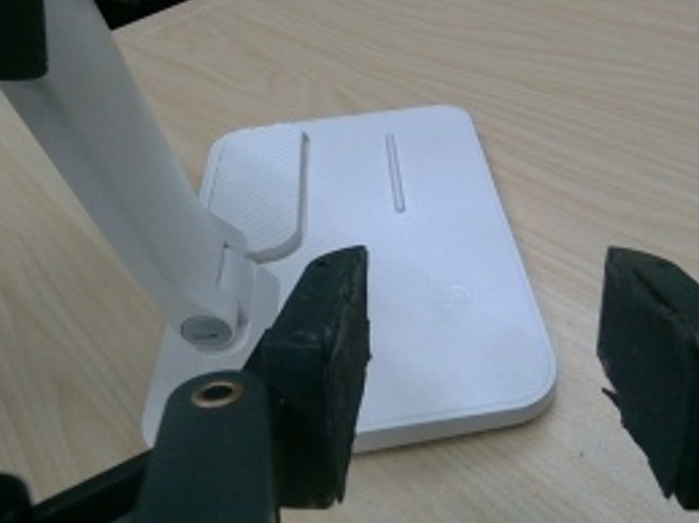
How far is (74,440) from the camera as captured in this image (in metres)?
0.200

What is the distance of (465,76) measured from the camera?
32.1 cm

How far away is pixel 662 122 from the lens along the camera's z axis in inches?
10.05

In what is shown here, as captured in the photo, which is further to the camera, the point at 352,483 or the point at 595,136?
the point at 595,136

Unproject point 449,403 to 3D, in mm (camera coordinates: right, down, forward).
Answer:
(29, 41, 166)

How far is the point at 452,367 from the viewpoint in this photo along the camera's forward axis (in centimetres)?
17.4

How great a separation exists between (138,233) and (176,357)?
65 millimetres

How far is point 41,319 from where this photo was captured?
0.806 feet

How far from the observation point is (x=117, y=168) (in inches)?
5.47

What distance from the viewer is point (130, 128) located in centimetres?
14.2

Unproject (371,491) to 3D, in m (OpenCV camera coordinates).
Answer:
(0.006, 0.064, 0.164)

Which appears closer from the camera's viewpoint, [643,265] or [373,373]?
[643,265]

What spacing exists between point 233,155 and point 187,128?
0.283 ft

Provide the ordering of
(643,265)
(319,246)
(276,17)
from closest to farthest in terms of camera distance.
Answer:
(643,265)
(319,246)
(276,17)

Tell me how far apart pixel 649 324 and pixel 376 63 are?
307 millimetres

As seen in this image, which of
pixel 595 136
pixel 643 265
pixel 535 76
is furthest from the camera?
pixel 535 76

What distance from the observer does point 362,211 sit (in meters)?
0.232

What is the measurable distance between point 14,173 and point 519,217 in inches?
10.45

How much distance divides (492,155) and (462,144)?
0.066ft

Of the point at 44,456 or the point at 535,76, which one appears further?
the point at 535,76

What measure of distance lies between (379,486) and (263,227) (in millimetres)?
108

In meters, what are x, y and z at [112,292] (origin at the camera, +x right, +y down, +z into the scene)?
(-0.093, 0.012, 0.249)

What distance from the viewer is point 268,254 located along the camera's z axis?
222mm
